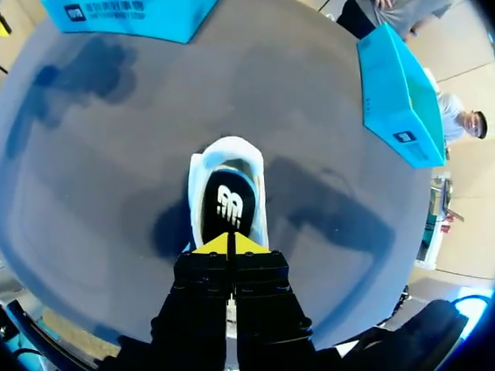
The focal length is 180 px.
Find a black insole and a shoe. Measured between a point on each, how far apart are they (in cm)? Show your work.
Black insole: at (228, 205), depth ≈ 17.8 cm
Shoe: at (226, 174), depth ≈ 17.3 cm
Gap in the image plane ≈ 3.0 cm
Depth gap = 17.8 - 17.3 = 0.5 cm
Distance = √(gap in the image plane² + depth gap²) = √(3.0² + 0.5²) = 3.0 cm
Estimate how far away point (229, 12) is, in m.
0.291
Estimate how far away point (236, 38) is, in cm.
28.8
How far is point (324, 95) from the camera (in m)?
0.320
